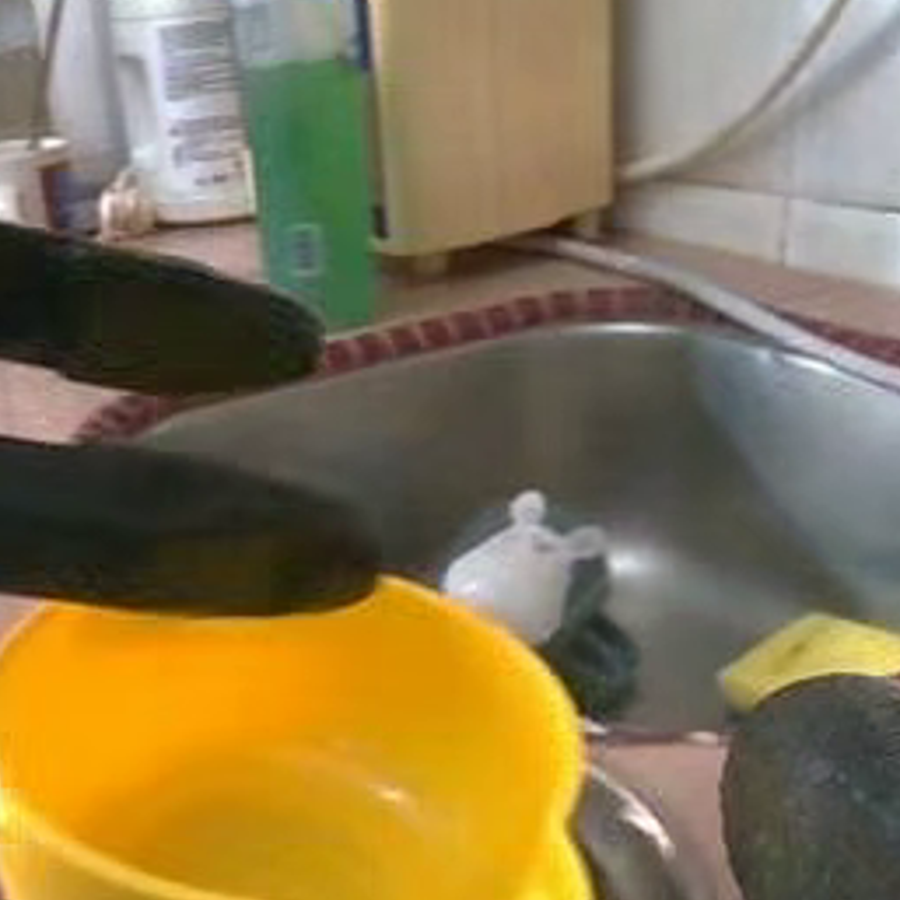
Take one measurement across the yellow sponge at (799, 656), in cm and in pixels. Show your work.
Physical size: about 7.7 cm
Opposite edges: (721, 675), (894, 634)
Size in pixels = sqrt((894 - 721)^2 + (675 - 634)^2) = 178 px
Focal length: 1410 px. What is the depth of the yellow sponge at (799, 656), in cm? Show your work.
Distance = focal length * physical size / size in pixels = 1410 * 7.7 / 178 = 61.0 cm
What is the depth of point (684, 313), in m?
0.721
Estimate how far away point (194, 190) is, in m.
1.024
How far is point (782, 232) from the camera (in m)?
0.751
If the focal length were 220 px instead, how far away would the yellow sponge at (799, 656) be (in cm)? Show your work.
Distance = focal length * physical size / size in pixels = 220 * 7.7 / 178 = 9.5 cm
